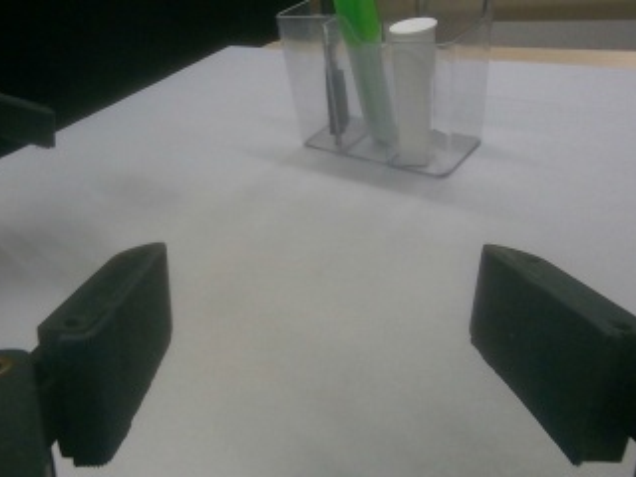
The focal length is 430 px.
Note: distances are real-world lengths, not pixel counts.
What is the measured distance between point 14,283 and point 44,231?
0.058 m

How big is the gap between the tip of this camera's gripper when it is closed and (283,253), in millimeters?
146

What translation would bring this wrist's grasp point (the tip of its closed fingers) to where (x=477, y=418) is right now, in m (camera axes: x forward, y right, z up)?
(0.054, 0.060, -0.061)

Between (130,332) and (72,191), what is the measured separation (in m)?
0.350

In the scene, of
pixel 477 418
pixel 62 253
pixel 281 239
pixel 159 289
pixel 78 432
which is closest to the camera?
pixel 78 432

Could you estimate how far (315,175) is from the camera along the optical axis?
0.320 metres

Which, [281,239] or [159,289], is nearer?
[159,289]

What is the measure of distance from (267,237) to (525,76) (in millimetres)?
280

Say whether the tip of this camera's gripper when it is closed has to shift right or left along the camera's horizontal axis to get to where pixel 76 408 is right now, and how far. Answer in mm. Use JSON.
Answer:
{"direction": "left", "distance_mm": 35}

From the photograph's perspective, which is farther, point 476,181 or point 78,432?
point 476,181

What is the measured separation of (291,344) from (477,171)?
0.173m

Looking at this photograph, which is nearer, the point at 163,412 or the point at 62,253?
the point at 163,412

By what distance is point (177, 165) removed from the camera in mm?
367

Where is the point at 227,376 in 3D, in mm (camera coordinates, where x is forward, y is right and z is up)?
(196, -42, -63)

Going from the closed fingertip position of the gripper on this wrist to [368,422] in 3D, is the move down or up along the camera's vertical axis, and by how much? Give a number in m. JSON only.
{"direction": "down", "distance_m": 0.065}

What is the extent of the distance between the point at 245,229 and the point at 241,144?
12.9 cm

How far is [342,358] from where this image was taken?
0.639 feet

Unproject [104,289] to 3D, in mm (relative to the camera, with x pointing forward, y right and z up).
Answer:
(71, -37, -9)

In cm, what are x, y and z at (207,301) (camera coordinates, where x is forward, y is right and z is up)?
(23.5, -6.1, -3.5)

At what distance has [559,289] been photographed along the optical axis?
79 millimetres

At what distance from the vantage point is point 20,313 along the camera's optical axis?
25.1cm

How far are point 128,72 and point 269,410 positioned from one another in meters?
0.859

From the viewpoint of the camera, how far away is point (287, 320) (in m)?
0.216

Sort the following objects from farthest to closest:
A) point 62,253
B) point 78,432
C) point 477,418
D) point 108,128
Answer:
point 108,128 > point 62,253 > point 477,418 > point 78,432

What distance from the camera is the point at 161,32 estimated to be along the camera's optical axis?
0.892 meters

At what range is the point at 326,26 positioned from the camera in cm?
27.4

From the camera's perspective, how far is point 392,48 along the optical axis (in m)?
0.254
